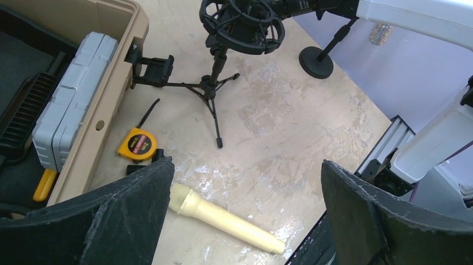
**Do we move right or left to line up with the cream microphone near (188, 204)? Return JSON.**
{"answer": "left"}

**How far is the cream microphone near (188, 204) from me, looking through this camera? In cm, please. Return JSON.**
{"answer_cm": 43.4}

